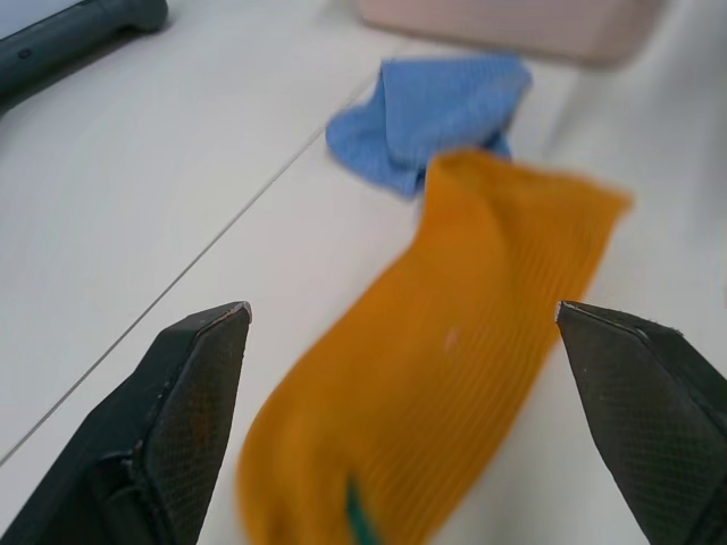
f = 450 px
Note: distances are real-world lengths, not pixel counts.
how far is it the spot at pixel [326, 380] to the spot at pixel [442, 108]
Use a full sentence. A string stretched from the spot at pixel [326, 380] to the spot at pixel [442, 108] would measure 172 millimeters.
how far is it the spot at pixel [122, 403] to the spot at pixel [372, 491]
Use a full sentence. A string stretched from the spot at pixel [122, 403] to the spot at pixel [372, 491] would measure 114 millimeters.
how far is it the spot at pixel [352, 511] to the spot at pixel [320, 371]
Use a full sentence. A string stretched from the spot at pixel [352, 511] to the spot at pixel [320, 371] would measure 54 millimeters.
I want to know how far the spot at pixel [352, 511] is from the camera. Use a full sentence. In this image, the depth of the spot at pixel [352, 511] is roughly 151 millimeters.
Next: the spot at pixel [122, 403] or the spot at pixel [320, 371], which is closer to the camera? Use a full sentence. In the depth comparison of the spot at pixel [122, 403] and the spot at pixel [320, 371], the closer one is the spot at pixel [122, 403].
